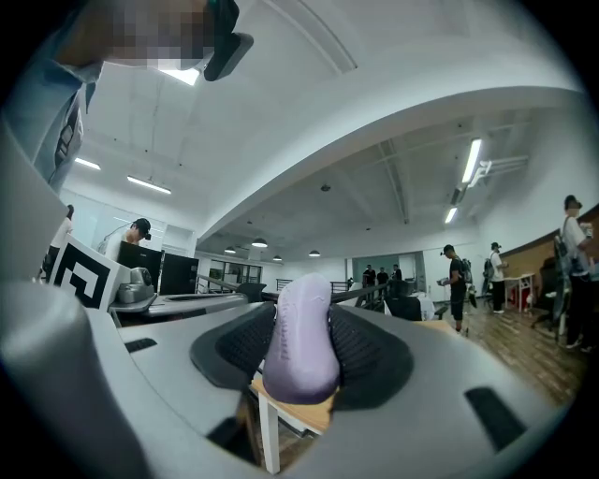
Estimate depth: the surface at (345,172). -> Roughly 3201 mm from the viewpoint.
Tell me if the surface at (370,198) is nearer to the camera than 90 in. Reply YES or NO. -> NO.
